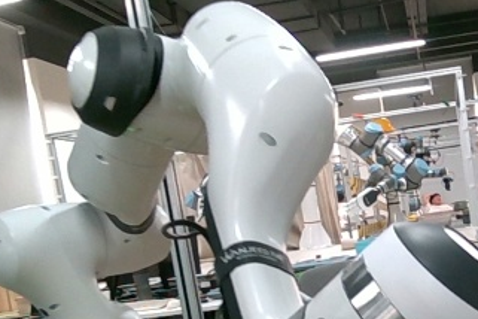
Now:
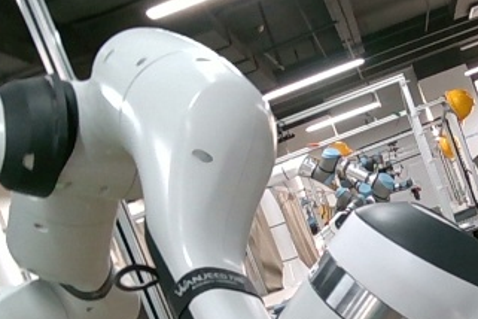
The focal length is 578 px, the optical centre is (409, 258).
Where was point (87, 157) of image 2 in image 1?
[161, 109]
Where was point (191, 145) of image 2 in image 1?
[260, 126]
